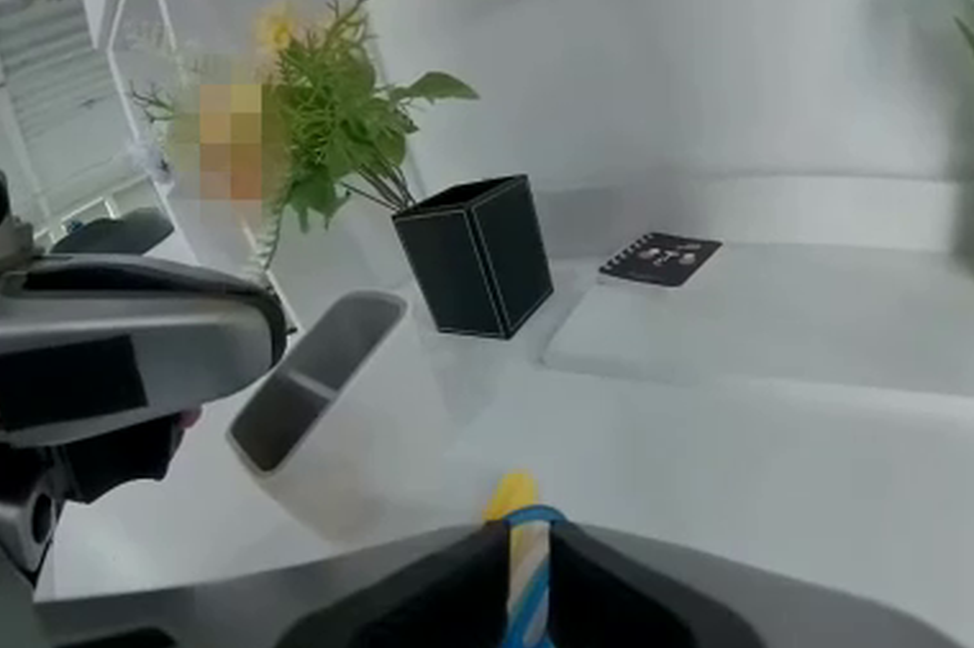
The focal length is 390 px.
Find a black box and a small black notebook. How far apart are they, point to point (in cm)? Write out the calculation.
Black box: pixel (475, 257), depth ≈ 29.0 cm
Small black notebook: pixel (662, 262), depth ≈ 32.7 cm
Difference across the image ≈ 15.8 cm
Depth difference = 32.7 - 29.0 = 3.7 cm
Total distance = √(difference across the image² + depth difference²) = √(15.8² + 3.7²) = 16.2 cm
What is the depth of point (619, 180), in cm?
38.3
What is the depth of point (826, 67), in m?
0.238
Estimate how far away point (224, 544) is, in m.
0.210
